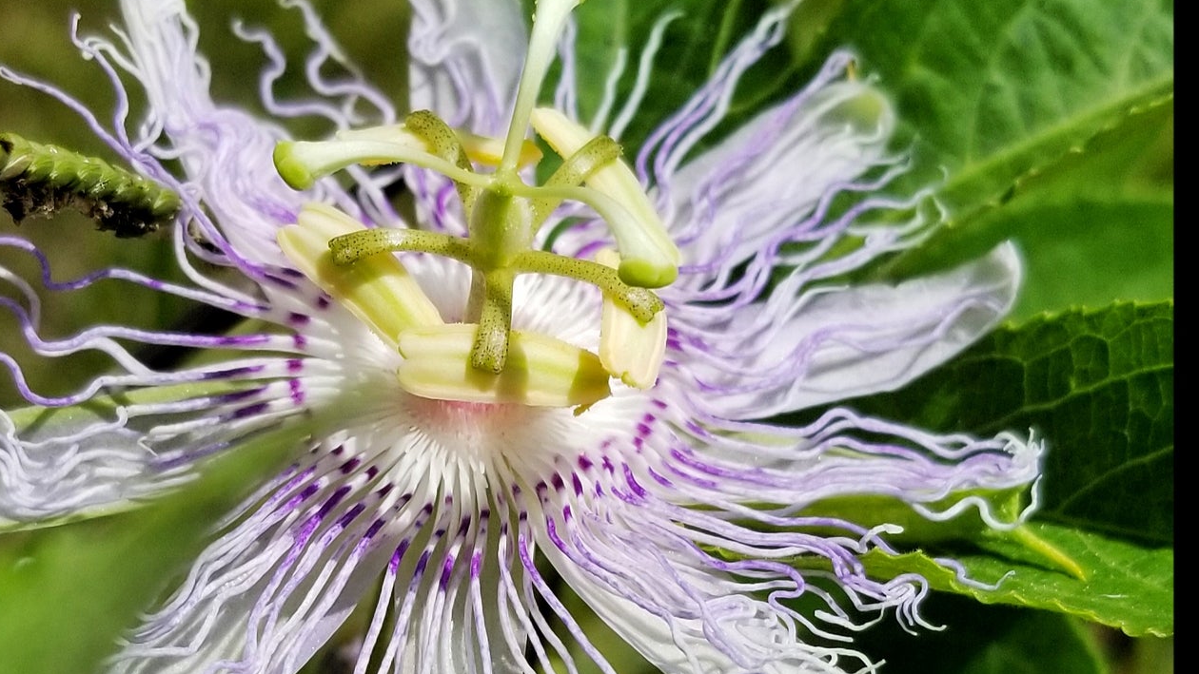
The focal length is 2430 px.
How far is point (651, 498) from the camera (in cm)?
14.7
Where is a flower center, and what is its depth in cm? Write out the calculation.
Position in the image: (495, 243)
Endpoints: (281, 144), (662, 350)
Size in pixels = √((662 - 281)² + (350 - 144)²) = 433 px
Actual size ≈ 2.5 cm
Depth = focal length · actual size / size in pixels = 2430 · 2.5 / 433 = 14.0 cm
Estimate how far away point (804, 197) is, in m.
0.15
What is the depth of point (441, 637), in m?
0.14
